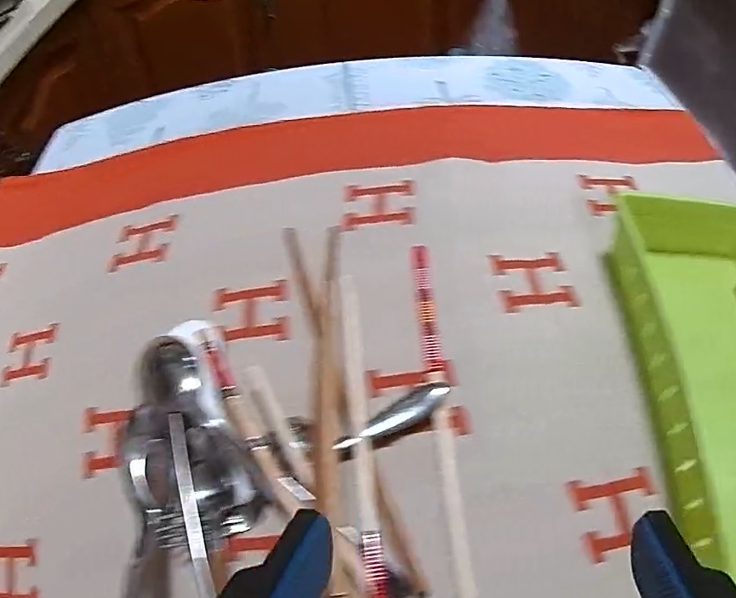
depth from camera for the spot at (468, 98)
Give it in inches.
18 inches
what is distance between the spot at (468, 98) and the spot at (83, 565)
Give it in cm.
46 centimetres
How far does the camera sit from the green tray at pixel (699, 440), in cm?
20 centimetres
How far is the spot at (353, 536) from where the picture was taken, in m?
0.23 metres
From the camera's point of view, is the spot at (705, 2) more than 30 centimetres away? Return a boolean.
True
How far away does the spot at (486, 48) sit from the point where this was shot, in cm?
92 centimetres
